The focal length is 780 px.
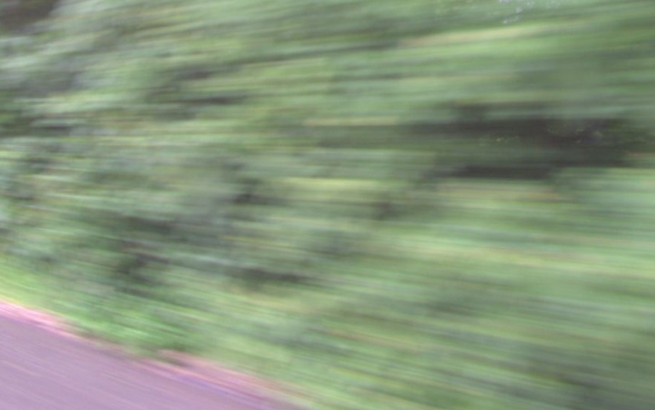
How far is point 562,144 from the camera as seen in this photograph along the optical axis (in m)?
4.64

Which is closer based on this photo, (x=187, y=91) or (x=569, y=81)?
(x=569, y=81)

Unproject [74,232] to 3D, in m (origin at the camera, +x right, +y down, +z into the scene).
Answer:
(-1.99, 0.21, 6.11)

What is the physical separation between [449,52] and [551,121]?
59 cm

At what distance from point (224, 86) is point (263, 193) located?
0.74 meters

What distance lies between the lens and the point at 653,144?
4886 mm

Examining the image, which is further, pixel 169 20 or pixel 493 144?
pixel 169 20

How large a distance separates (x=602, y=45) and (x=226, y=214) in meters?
2.46

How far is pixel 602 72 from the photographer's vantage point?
321cm

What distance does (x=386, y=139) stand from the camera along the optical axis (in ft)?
12.5

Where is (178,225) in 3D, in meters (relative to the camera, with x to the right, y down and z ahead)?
(-1.00, 0.13, 5.26)

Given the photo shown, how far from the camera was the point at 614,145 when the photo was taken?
5.60m

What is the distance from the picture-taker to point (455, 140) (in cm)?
374

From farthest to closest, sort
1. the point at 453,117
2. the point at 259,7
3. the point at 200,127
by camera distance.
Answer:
1. the point at 200,127
2. the point at 259,7
3. the point at 453,117

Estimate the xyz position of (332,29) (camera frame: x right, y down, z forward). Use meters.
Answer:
(0.03, -0.89, 4.02)

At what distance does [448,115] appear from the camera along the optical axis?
358 cm

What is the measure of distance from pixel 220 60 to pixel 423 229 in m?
1.76

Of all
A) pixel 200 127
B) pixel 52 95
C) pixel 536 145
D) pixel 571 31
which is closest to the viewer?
pixel 571 31

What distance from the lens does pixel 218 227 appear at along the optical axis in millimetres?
4800

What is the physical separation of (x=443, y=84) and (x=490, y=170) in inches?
29.5

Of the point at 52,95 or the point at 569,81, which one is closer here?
the point at 569,81

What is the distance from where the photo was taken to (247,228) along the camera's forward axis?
15.7ft

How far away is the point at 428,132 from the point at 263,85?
1.09 m
